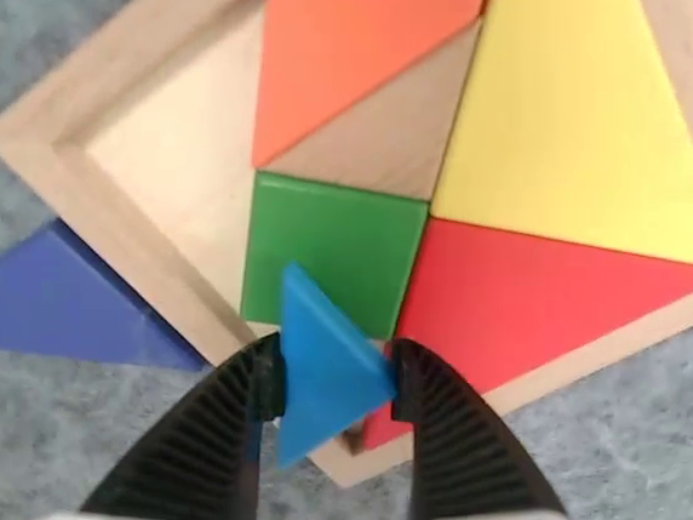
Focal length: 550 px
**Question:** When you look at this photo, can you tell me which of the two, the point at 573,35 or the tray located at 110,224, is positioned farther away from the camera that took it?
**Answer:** The tray located at 110,224.

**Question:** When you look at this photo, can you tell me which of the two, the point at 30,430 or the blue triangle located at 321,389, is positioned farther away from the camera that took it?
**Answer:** The point at 30,430.

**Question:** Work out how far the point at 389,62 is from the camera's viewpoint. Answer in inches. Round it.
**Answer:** ~4 inches.

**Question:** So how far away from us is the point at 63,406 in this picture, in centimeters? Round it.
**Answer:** ~15 centimeters.

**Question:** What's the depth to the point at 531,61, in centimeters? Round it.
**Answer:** ~10 centimeters.

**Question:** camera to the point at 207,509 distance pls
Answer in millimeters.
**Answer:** ~80 millimeters.

